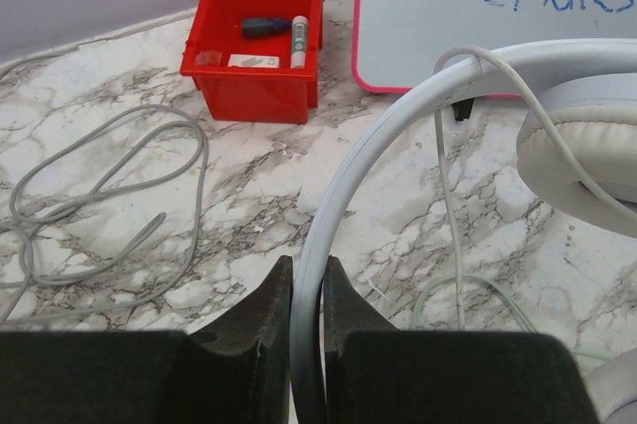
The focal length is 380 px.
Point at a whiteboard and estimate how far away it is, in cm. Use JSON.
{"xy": [407, 30], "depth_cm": 37.7}
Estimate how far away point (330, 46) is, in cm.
45.7
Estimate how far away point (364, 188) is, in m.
0.378
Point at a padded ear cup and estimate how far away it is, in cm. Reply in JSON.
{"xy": [633, 145], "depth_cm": 11.3}
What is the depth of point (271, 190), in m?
0.375
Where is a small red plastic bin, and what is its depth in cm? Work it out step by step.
Location: (261, 94)
Edges: (184, 56), (317, 62)
Span in the image = sqrt((317 - 184)^2 + (62 - 56)^2) = 133 px
True span ≈ 12.0 cm
Distance from the camera = focal length * true span / span in the image = 380 * 12.0 / 133 = 34.3 cm
